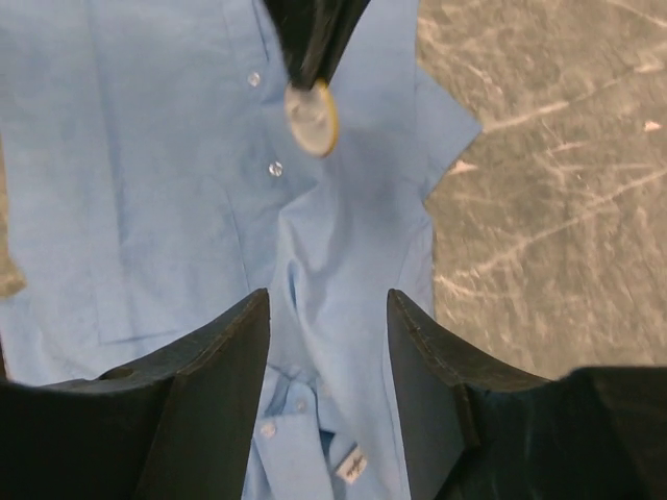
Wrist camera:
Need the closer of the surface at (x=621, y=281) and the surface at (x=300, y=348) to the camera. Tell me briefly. The surface at (x=300, y=348) is nearer the lens.
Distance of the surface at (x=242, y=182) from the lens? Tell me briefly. Around 354 millimeters.
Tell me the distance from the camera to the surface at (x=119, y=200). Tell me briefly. 338 millimeters.
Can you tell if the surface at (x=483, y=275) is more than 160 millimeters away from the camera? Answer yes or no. yes
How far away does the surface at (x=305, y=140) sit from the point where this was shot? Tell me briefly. Estimated at 214 millimeters.
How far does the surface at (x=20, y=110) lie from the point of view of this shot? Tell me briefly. Around 346 millimeters.
